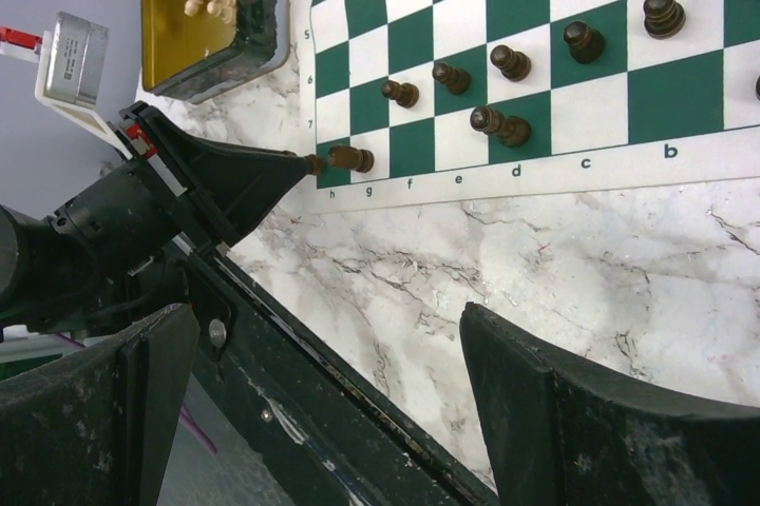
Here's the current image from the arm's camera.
<question>Say how far the tool tip is from the board at column 648, row 118. In centimetres, please. A rough figure will do. Say it as you would aloud.</question>
<answer>Nineteen centimetres.</answer>
<question>depth from camera for the dark brown pawn at column 450, row 76
In centimetres, please. A rough figure will do. Say it as you would aloud.</question>
<answer>Twenty-eight centimetres.</answer>
<question>Relative to the hand, does the dark brown pawn at column 450, row 76 fall on the left or right?</question>
<answer>Right.</answer>
